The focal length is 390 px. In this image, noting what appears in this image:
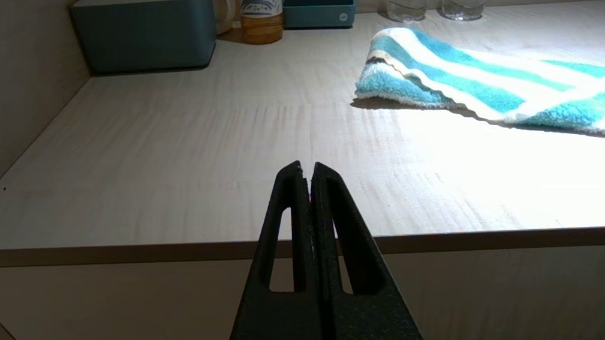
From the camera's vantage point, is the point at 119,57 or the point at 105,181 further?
the point at 119,57

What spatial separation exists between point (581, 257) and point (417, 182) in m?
0.128

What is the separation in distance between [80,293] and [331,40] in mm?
482

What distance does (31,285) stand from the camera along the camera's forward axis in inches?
11.33

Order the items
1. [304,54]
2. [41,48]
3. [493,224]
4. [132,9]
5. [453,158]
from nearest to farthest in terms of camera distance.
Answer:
[493,224] → [453,158] → [41,48] → [132,9] → [304,54]

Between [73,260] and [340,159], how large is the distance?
234mm

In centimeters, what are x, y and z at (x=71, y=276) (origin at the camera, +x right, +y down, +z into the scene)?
(-18.0, 8.3, 28.3)

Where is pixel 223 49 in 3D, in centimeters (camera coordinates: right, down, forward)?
(-12.1, -18.2, 58.7)

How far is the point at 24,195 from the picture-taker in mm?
316

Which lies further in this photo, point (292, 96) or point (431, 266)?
point (292, 96)

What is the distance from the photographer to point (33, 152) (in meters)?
0.369

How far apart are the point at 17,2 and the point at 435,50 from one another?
18.04 inches

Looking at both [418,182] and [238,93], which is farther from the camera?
[238,93]

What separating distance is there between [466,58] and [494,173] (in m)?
0.194

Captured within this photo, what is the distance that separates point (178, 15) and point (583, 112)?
446 mm

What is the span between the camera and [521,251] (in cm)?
29.3

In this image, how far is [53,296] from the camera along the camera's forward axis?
0.977 feet

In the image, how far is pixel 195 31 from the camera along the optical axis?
493 millimetres

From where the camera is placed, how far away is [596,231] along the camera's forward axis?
11.33 inches

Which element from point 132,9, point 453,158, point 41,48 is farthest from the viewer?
point 132,9

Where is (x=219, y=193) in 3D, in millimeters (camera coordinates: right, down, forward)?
(-70, 19, 318)

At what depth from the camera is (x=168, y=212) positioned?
299 millimetres

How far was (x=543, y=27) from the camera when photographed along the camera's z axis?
2.060 ft
